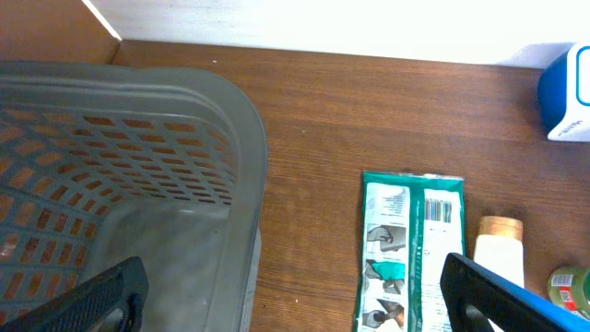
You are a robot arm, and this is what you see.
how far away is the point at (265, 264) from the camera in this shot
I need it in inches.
Roughly 16.7 inches
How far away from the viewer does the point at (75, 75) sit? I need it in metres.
Roughly 0.209 metres
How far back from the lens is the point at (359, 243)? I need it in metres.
Roughly 0.427 metres
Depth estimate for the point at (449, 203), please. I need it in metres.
Roughly 0.417 metres
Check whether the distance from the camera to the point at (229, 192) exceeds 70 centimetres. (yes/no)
No
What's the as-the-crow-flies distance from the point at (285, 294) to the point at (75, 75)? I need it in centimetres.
Roughly 34.1 centimetres
